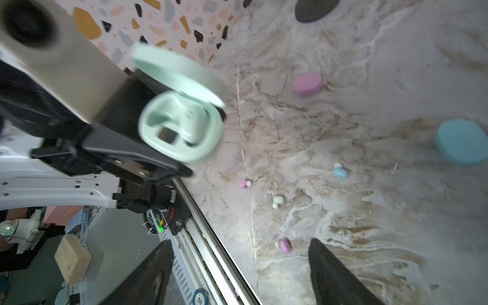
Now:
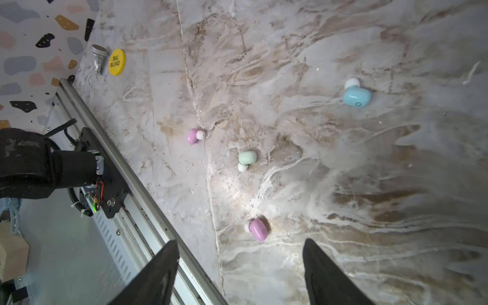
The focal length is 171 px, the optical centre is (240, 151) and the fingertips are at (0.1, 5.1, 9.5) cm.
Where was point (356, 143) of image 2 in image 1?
[341, 198]
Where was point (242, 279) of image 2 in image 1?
[271, 282]
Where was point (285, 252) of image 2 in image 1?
[301, 262]
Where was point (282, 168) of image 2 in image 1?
[299, 209]
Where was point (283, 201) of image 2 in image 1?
[300, 229]
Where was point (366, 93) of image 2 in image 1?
[345, 171]
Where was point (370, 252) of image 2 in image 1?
[351, 263]
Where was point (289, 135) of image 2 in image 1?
[304, 189]
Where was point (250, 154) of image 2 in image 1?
[280, 198]
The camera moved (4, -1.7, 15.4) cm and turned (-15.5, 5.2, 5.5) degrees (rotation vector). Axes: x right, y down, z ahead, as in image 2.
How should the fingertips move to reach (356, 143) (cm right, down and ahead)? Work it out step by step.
Same point in image 1: (341, 198)
Lens distortion: small
Corrected for the turn = (341, 198) rotated by (15.5, -5.2, -5.5) degrees = (320, 141)
Shift in x = 320 − 356 = -36 px
Pixels from centre = 320 − 240 = 80 px
Depth = (focal length × move right − pixels from centre × move ahead) ÷ shift = (171 × 4 − 80 × 15.4) ÷ (-36) = (684 − 1232) ÷ (-36) = -548 ÷ (-36) = 15.2 cm
Right of the camera = (x − centre x) × depth ÷ focal length = (356 − 240) × 15.2 ÷ 171 = 10.3 cm
Down from the camera = (y − centre y) × depth ÷ focal length = (143 − 151) × 15.2 ÷ 171 = -0.7 cm
From the fingertips = (right, down, depth) − fingertips = (10.3, -0.7, 15.2) − (0.1, 5.1, 9.5) = (10.2, -5.8, 5.7) cm
Would closing now pinch that exact spot? no
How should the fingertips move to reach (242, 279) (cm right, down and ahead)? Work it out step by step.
Same point in image 1: (271, 282)
Lens distortion: small
Corrected for the turn = (271, 282) rotated by (15.5, -5.2, -5.5) degrees = (260, 217)
Shift in y = 217 − 279 = -62 px
Pixels from centre = 217 − 151 = 66 px
Depth = (focal length × move down − pixels from centre × move ahead) ÷ shift = (171 × (-1.7) − 66 × 15.4) ÷ (-62) = (-290.7 − 1016.4) ÷ (-62) = -1307.1 ÷ (-62) = 21.1 cm
Right of the camera ≈ 0.2 cm
Down from the camera ≈ 14.8 cm
From the fingertips = (right, down, depth) − fingertips = (0.2, 14.8, 21.1) − (0.1, 5.1, 9.5) = (0.1, 9.7, 11.6) cm
Would closing now pinch that exact spot? no
